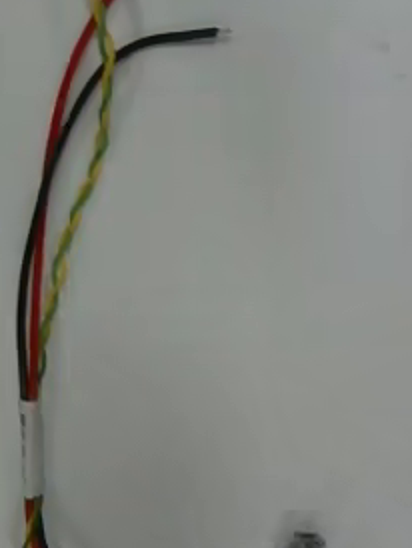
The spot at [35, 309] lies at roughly 17.9 cm from the camera.
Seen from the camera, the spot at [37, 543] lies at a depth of 18.6 cm.
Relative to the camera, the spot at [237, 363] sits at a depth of 17.6 cm.
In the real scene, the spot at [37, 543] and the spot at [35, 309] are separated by 5.5 cm, point to point.
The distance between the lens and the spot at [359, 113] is 16.4 cm.
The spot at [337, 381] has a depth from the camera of 17.4 cm.
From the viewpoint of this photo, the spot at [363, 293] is 17.0 cm away.
